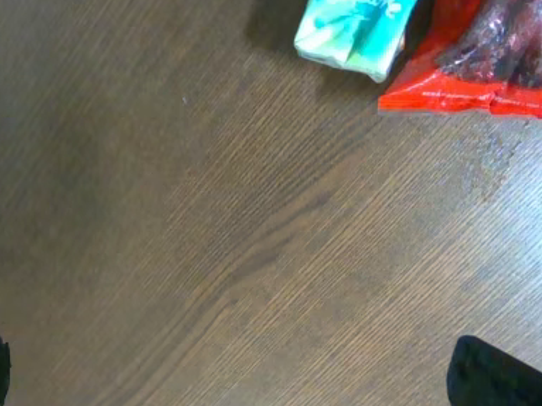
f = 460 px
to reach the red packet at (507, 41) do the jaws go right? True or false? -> true
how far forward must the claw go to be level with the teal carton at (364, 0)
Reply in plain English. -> In the pointing direction, the distance still to close between the jaws and the teal carton at (364, 0) is 182 millimeters.
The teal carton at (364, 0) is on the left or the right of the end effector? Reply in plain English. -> To center on the teal carton at (364, 0), the arm must translate right.
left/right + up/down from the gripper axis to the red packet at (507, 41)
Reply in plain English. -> To line the gripper up with the red packet at (507, 41) in its own frame, it should move 135 millimeters to the right and 45 millimeters up.
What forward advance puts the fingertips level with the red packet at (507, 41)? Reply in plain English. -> The forward offset of the red packet at (507, 41) from the gripper's fingertips along the gripper's axis is 159 millimeters.
